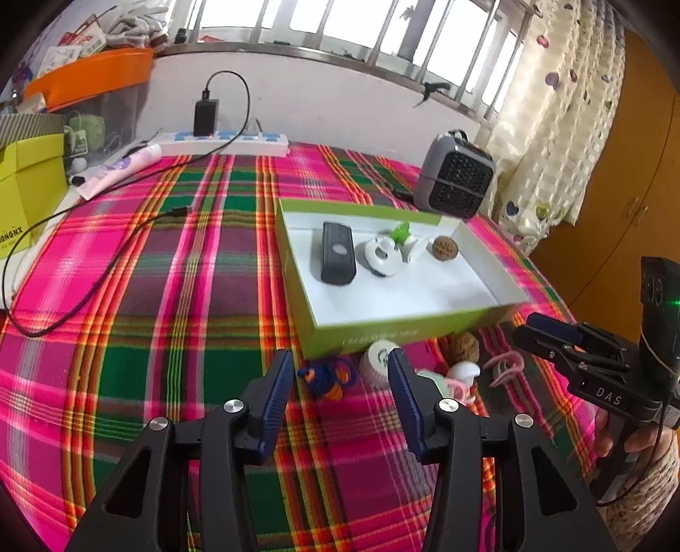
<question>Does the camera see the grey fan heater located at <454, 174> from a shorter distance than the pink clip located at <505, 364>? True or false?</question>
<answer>False.</answer>
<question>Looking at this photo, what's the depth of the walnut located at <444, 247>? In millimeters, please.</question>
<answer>Around 283 millimeters.</answer>
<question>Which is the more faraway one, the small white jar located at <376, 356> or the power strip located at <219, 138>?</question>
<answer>The power strip, by depth.</answer>
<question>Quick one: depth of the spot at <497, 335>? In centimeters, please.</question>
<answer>That's 23.1 centimeters.</answer>
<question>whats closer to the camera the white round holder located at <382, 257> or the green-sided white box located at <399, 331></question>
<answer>That's the green-sided white box.</answer>
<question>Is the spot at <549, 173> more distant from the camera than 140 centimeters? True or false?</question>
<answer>False.</answer>
